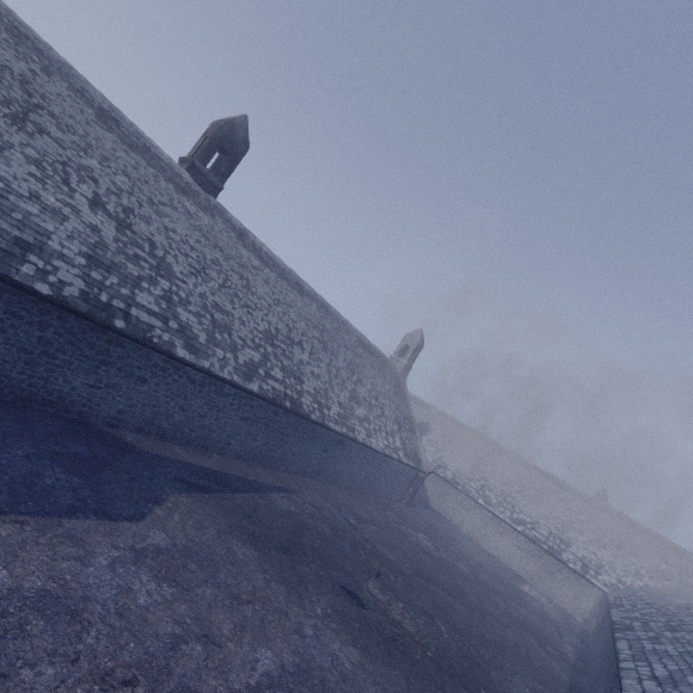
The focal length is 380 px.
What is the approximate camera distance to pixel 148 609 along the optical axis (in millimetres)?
6614

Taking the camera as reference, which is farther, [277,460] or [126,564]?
[277,460]

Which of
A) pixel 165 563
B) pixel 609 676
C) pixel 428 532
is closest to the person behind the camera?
pixel 165 563

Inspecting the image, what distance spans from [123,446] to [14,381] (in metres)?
3.23

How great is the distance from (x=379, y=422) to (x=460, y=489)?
16.4 meters

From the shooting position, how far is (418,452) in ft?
101

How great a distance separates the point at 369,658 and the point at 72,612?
22.0 ft

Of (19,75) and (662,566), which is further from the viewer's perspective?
(662,566)

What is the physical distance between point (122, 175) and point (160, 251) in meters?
2.98

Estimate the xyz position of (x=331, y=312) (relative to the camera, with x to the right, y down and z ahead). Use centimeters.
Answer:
(-104, -233, 2576)

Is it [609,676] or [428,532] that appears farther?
[428,532]

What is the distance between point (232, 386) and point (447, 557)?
55.9 ft

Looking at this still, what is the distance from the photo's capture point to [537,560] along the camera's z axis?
3206cm

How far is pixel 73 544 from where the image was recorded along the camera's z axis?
22.6ft

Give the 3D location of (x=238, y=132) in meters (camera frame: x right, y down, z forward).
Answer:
(-5.07, -10.04, 17.42)

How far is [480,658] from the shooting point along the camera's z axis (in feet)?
42.5

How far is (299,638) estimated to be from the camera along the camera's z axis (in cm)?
834

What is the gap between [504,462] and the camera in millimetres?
40687

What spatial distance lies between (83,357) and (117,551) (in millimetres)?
5633

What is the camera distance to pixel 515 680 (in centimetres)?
1309

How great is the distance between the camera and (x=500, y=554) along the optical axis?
33.5 metres

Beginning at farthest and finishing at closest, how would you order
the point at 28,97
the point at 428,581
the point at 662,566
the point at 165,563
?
1. the point at 662,566
2. the point at 428,581
3. the point at 28,97
4. the point at 165,563

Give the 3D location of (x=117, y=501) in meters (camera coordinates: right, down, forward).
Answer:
(-5.24, 3.53, 8.75)
